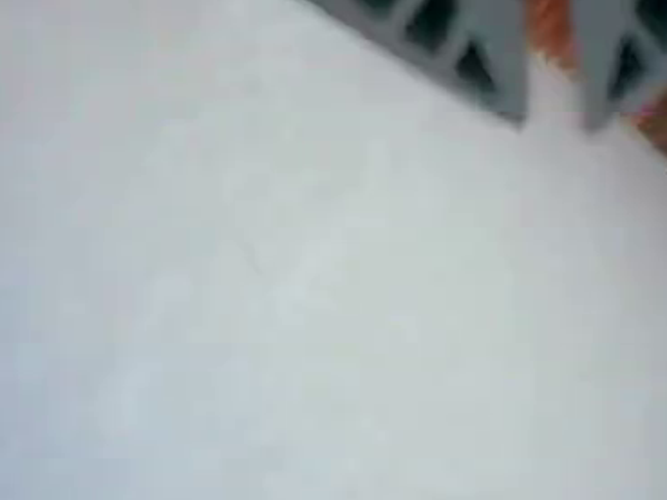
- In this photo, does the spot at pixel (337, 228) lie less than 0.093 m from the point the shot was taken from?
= No.
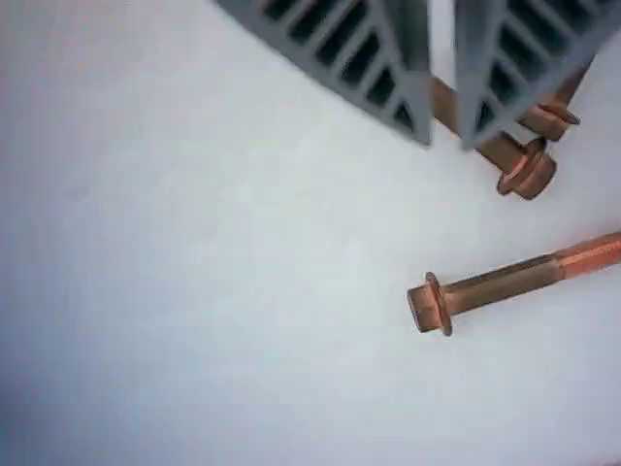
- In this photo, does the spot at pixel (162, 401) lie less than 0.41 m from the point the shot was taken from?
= Yes.
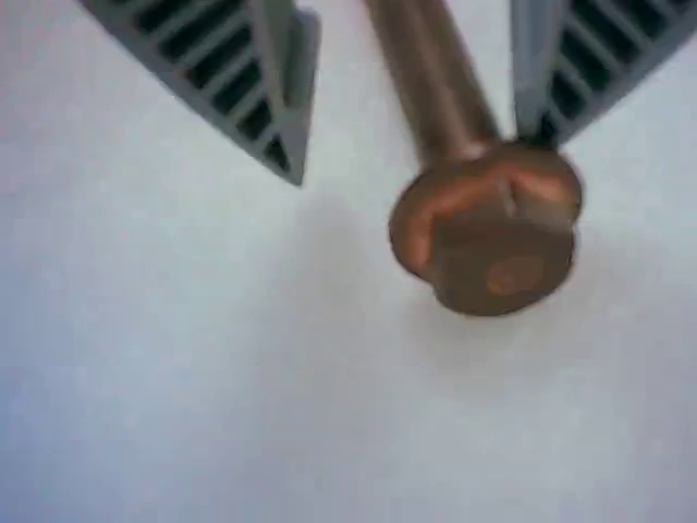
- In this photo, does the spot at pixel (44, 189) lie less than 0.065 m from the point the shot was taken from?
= No.
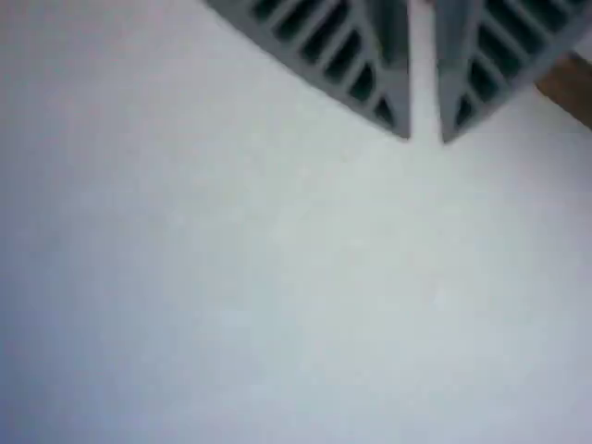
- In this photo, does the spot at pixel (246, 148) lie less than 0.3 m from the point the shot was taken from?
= Yes.
